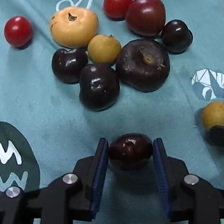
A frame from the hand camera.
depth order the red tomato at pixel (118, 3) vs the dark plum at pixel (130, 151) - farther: The red tomato
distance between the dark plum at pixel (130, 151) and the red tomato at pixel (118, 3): 5 inches
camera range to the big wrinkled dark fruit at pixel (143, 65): 6 inches
